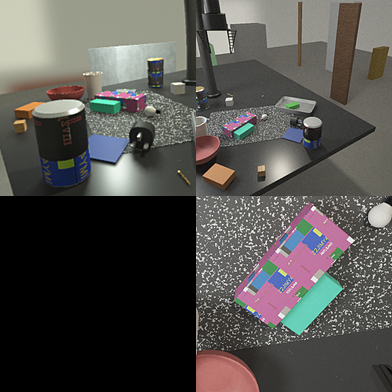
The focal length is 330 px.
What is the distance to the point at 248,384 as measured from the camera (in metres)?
0.48

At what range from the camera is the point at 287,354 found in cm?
49.5

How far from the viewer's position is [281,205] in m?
0.41

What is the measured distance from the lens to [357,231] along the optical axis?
435mm

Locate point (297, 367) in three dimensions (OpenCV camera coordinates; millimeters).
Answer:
(5, 111, 506)

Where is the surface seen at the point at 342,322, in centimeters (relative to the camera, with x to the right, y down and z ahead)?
(6.8, 4.0, 48.3)

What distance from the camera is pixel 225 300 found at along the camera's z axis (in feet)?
1.48

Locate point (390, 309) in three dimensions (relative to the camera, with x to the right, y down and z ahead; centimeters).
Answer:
(13.3, 2.1, 48.4)

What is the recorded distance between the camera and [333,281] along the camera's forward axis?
428 mm

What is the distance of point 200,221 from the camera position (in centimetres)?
40.5

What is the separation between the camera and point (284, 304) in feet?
1.38

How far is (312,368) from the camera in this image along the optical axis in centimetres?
51.0
